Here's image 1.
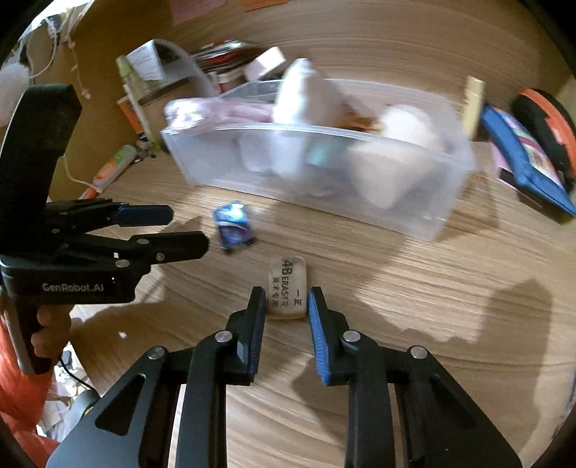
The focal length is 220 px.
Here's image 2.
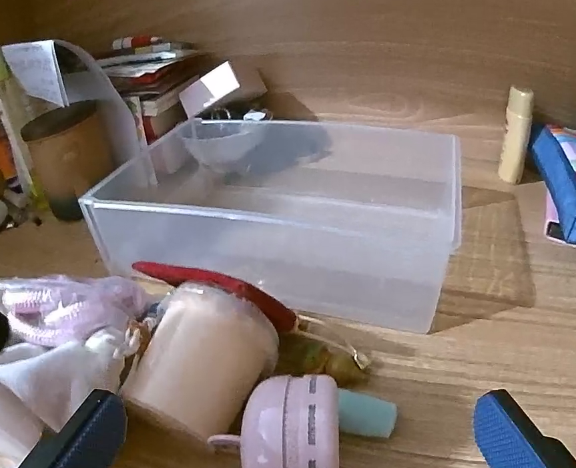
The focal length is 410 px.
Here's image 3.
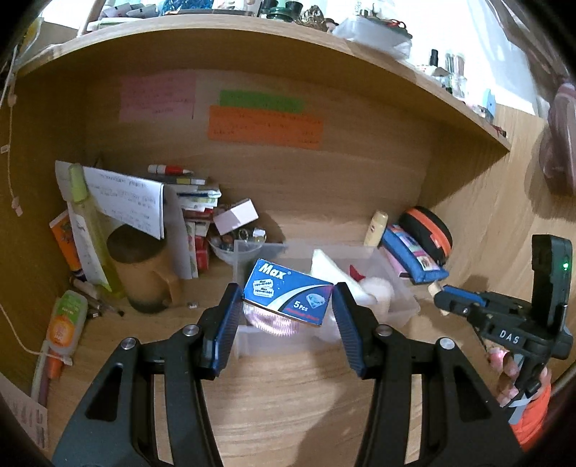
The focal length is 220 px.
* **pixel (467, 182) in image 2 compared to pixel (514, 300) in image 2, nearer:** Pixel (514, 300) in image 2
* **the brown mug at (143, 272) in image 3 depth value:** 0.223 meters
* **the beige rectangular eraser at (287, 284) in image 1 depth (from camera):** 0.127 meters
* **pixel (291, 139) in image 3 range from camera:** 0.377 meters
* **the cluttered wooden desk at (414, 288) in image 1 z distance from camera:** 0.122 meters
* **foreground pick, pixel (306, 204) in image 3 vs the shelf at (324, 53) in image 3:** The shelf at (324, 53) in image 3
